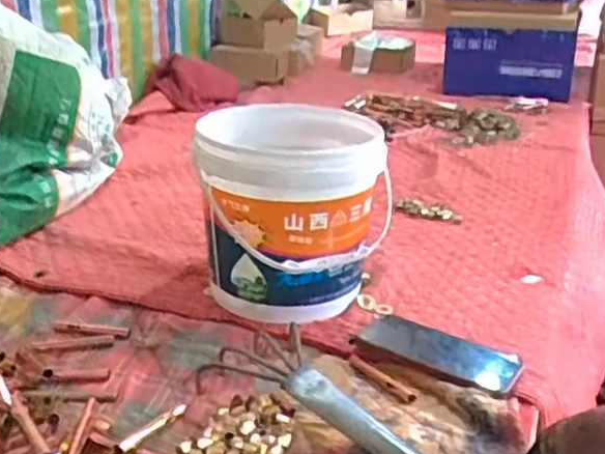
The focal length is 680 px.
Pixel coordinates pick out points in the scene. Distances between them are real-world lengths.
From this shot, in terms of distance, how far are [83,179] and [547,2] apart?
121.7cm

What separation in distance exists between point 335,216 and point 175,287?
0.252 m

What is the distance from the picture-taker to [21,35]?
36.72 inches

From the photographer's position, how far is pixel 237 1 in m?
2.144

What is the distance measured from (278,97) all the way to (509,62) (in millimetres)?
716

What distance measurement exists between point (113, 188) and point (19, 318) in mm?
450

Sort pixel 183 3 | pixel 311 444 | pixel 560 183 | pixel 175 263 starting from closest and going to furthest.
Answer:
pixel 311 444 < pixel 175 263 < pixel 560 183 < pixel 183 3

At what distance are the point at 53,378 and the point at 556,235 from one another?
69.4 cm

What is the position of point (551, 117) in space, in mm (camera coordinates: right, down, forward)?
(623, -273, 1688)

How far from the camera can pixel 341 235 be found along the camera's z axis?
2.443 feet

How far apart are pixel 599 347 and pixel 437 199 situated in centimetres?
35.6

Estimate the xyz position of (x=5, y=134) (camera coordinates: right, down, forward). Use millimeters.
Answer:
(-411, -128, 948)

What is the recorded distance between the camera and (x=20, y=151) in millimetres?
960

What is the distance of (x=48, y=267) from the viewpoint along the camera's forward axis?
906mm

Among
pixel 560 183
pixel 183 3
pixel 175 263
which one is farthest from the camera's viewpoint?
pixel 183 3

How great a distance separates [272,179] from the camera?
68.6 cm

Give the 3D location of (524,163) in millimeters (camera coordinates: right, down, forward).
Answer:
(421, -121, 1280)

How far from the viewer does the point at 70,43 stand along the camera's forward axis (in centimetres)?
115.9

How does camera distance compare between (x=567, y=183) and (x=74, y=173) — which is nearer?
(x=74, y=173)

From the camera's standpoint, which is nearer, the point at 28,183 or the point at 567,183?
the point at 28,183

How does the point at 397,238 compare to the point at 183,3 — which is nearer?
the point at 397,238

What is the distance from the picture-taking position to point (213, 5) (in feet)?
6.848

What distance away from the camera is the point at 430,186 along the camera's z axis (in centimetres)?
117.3
